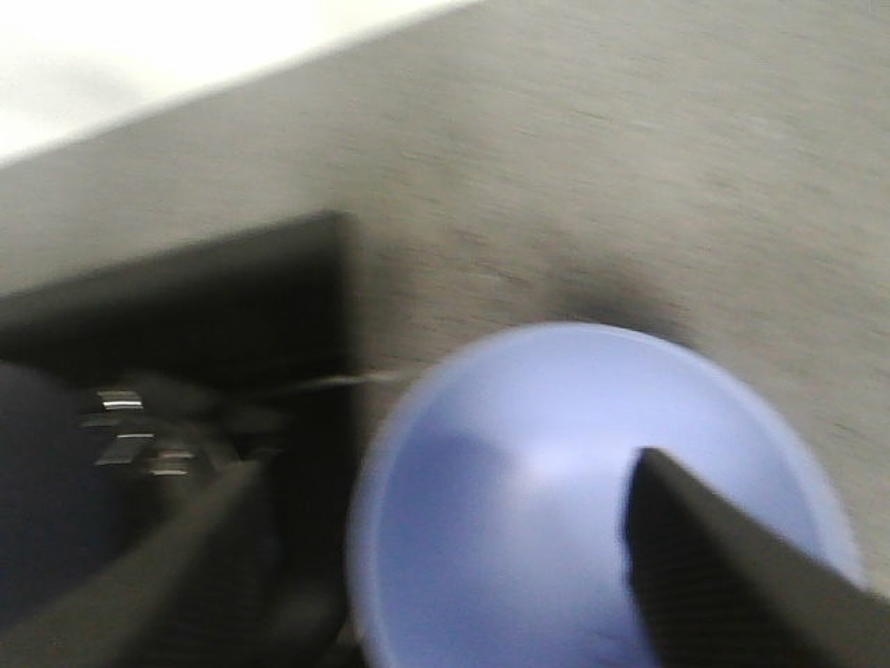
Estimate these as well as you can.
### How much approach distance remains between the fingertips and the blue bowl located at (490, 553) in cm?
12.8

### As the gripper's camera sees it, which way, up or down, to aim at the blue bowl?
down

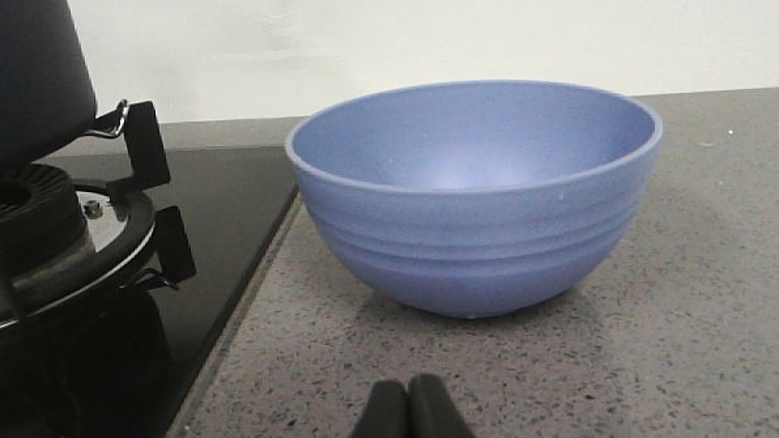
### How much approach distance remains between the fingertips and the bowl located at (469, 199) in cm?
9.2

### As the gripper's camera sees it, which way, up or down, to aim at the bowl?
up

